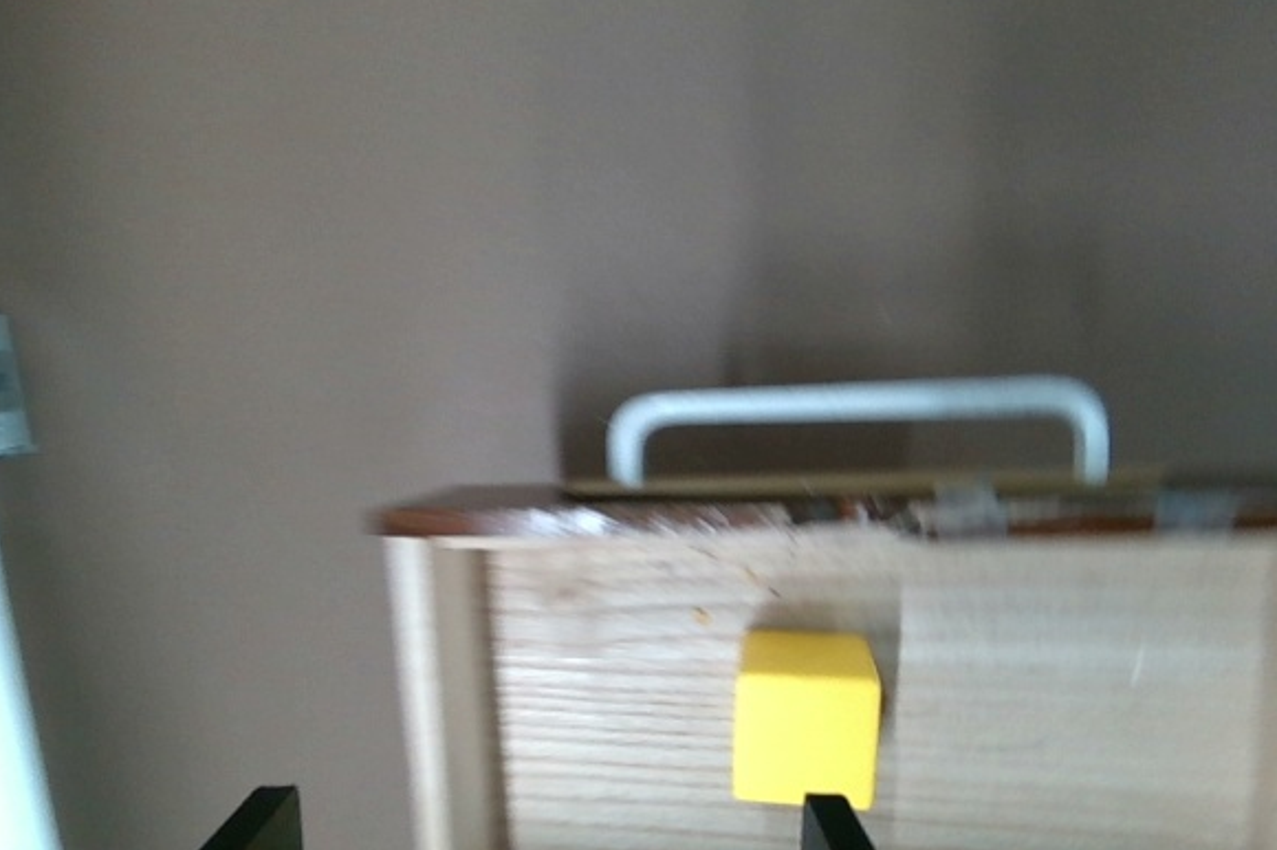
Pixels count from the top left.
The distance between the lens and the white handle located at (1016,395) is 28.5cm.
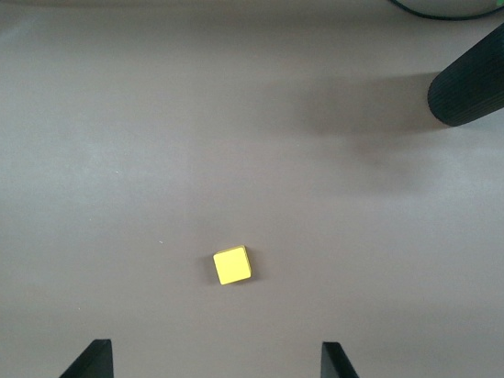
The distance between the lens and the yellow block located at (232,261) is 56.1cm.
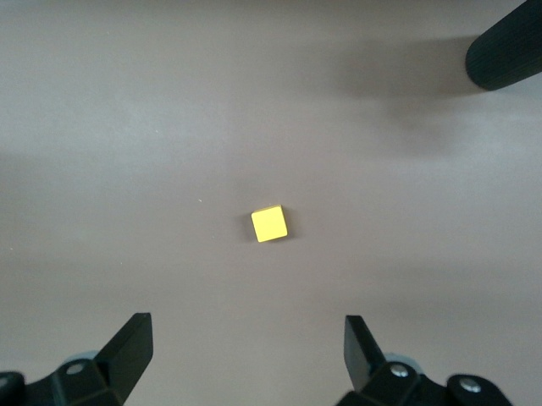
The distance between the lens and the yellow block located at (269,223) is 53.4cm.
